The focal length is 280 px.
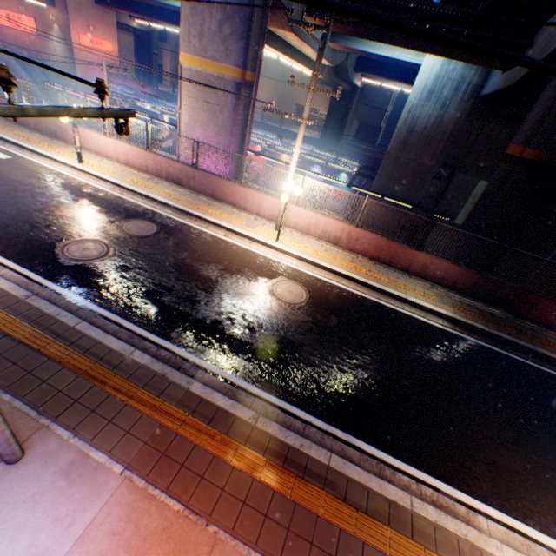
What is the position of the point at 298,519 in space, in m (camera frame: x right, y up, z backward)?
(0.29, -3.42, -3.93)

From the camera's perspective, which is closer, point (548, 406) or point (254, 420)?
point (254, 420)

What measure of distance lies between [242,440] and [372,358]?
399 cm

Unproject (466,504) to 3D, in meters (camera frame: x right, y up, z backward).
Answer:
(3.27, -3.91, -4.80)

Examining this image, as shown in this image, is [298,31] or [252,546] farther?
[298,31]

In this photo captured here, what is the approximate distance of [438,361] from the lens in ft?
25.0

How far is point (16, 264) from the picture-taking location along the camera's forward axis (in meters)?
6.99

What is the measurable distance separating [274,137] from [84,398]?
26.7 meters

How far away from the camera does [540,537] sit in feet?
15.3

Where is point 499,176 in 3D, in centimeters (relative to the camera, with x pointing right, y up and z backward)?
(827, 377, -1035)

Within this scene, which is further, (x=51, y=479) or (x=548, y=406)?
(x=548, y=406)

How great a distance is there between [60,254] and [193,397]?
593 cm

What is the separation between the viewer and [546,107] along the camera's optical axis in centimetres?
888

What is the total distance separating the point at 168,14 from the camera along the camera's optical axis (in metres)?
30.3

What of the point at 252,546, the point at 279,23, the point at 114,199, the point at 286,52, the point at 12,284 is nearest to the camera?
the point at 252,546

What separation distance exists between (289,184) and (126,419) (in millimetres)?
8413

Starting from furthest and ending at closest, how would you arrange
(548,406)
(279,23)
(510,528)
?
(279,23)
(548,406)
(510,528)

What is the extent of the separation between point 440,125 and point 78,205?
20.1 meters

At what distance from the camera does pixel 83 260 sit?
25.3 feet

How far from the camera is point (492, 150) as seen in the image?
17078 mm

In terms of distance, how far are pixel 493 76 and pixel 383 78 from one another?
48.1 ft

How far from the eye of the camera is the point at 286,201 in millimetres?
9484

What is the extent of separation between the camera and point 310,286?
363 inches
